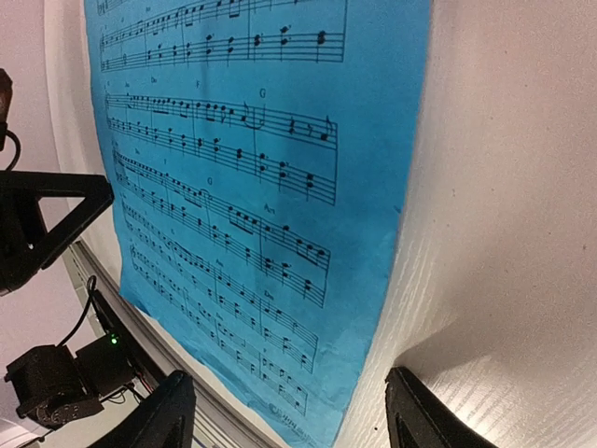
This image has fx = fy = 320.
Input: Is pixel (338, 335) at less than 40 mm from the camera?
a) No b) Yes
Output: a)
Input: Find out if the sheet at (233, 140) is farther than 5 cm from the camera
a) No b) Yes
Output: b)
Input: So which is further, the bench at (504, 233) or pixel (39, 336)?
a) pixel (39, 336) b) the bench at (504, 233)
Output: a)
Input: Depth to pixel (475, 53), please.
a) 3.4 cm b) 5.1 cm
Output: b)
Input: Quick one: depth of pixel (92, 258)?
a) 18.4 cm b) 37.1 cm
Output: b)
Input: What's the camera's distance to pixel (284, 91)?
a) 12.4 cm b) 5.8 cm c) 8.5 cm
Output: c)
